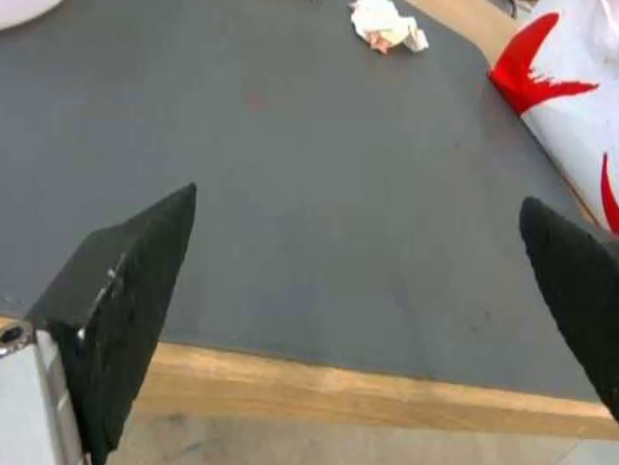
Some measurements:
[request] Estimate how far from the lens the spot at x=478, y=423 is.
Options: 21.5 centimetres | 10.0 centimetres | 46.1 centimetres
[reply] 21.5 centimetres
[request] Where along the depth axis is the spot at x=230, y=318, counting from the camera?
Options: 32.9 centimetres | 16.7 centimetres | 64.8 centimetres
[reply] 16.7 centimetres
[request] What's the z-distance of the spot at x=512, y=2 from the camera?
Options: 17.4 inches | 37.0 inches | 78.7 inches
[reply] 78.7 inches
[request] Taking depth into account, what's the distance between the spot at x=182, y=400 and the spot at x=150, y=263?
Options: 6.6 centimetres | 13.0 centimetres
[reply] 6.6 centimetres
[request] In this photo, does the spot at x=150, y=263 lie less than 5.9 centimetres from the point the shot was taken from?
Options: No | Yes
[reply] No
